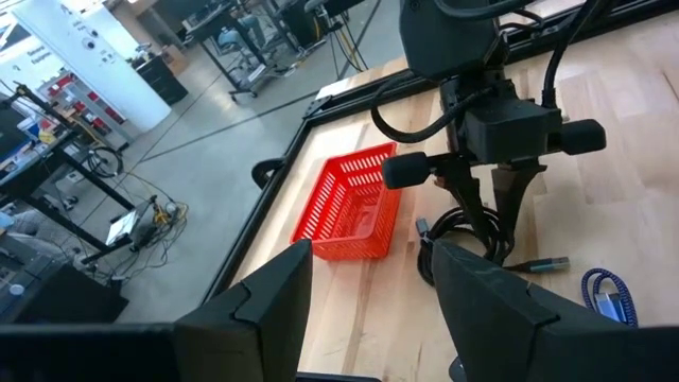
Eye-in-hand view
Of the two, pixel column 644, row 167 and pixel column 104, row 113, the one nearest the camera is pixel column 644, row 167.
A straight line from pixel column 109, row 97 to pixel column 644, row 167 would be 5.56 m long.
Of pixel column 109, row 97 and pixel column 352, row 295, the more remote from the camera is pixel column 109, row 97.
